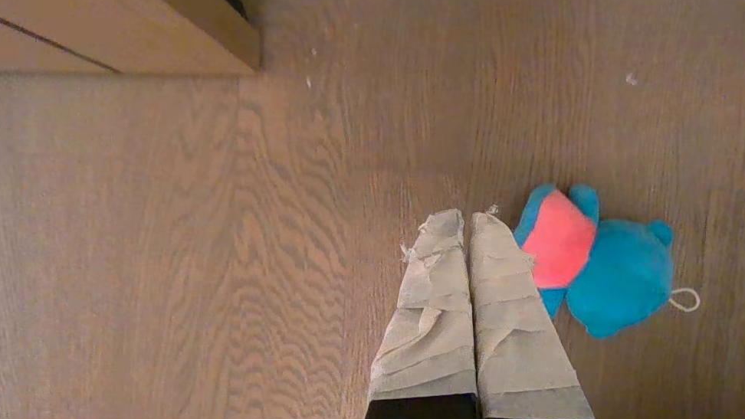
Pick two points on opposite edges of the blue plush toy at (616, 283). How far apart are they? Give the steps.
Actual size: about 12.3 cm
Edge pixels: (592, 336), (645, 224)
Size in pixels = sqrt((645 - 592)^2 + (336 - 224)^2) = 124 px
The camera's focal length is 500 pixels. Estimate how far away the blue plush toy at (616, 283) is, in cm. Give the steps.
Depth = focal length * actual size / size in pixels = 500 * 12.3 / 124 = 49.6 cm
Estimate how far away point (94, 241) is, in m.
0.567
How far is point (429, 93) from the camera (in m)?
0.540
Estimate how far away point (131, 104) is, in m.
0.552
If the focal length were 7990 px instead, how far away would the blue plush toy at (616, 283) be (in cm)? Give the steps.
Depth = focal length * actual size / size in pixels = 7990 * 12.3 / 124 = 792.6 cm
